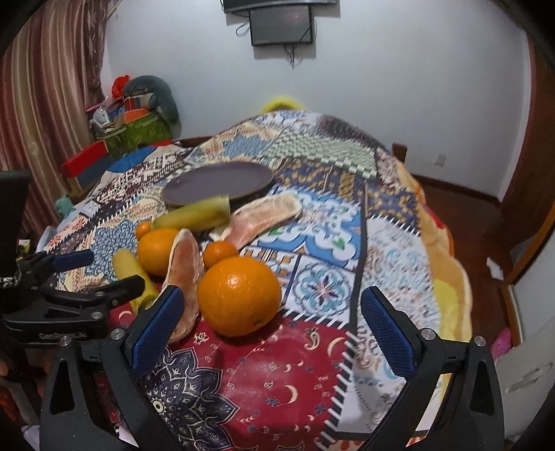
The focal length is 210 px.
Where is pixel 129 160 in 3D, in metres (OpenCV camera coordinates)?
(-0.729, -0.361, 0.886)

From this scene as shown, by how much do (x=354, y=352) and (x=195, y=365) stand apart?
12.7 cm

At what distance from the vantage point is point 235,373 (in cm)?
13.2

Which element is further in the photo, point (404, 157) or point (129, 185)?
point (404, 157)

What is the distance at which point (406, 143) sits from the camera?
4.038 ft

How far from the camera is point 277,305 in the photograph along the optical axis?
154mm

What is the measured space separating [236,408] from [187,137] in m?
1.887

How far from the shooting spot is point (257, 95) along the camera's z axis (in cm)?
128.3

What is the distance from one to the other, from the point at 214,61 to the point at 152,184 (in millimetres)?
1345

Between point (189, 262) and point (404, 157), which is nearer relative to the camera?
point (189, 262)

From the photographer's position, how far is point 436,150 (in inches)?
46.09

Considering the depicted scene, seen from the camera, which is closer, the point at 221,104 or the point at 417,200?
the point at 417,200

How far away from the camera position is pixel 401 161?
0.748m

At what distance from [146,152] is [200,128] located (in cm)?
71.6

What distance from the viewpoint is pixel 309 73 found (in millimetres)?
1096

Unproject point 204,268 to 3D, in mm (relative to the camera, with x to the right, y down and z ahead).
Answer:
(-66, 37, 201)

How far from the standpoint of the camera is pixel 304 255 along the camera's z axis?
0.723 ft

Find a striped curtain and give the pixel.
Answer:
(45, 104)
